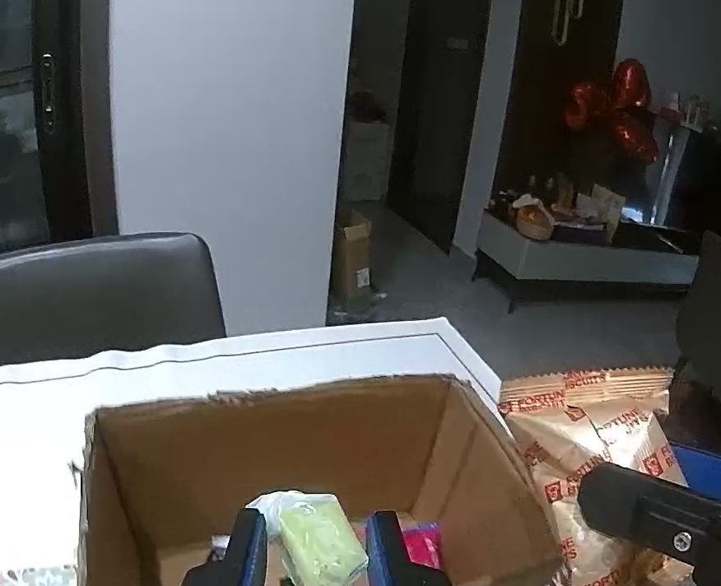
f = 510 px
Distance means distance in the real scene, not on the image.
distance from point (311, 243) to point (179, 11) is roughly 74.1 cm
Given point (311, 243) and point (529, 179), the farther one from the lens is point (529, 179).
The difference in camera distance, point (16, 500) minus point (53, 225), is -85.3 cm.
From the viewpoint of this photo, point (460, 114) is 271.6 cm away.
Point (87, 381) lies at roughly 49.6 cm from the camera.
